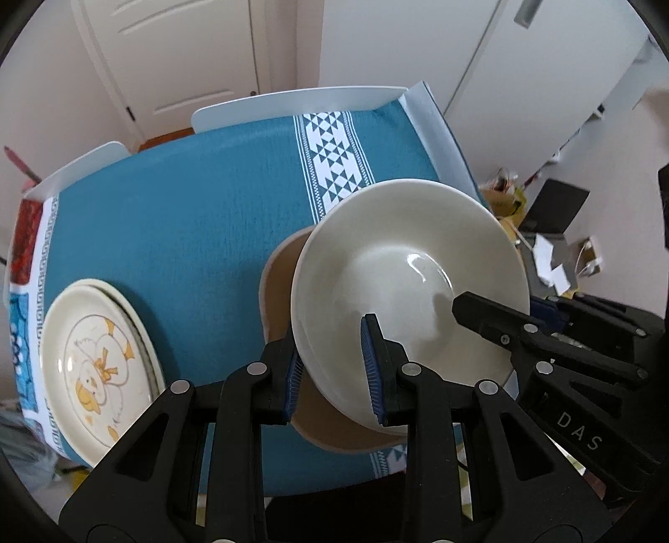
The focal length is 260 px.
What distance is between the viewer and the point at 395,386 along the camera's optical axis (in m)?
0.073

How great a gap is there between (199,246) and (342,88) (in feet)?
0.830

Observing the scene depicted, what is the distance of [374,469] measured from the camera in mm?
172

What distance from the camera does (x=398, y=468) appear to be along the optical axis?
0.171 metres

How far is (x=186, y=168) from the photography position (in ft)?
0.833

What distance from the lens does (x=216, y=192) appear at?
0.813 ft

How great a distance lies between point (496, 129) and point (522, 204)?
0.661 meters

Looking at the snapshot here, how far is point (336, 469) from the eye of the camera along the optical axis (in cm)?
17.0

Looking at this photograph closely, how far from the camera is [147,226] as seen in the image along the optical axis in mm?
228

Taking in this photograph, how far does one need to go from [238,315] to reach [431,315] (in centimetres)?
15.8

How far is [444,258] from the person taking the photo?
0.157 metres

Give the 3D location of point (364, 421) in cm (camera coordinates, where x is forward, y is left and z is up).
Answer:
(9.5, -1.3, -6.9)

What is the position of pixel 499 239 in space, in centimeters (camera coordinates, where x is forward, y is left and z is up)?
(13.0, -9.8, 1.3)

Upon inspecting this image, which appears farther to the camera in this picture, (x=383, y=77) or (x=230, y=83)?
(x=230, y=83)

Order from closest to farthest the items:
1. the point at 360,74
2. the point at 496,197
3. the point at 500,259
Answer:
the point at 500,259 < the point at 360,74 < the point at 496,197

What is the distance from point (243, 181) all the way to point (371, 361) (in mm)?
235

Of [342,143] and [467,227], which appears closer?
[467,227]

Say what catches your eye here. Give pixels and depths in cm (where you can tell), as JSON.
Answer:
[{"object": "blue cloth", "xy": [200, 217], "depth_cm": 23.7}, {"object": "tan two-handled bowl", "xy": [280, 287]}]
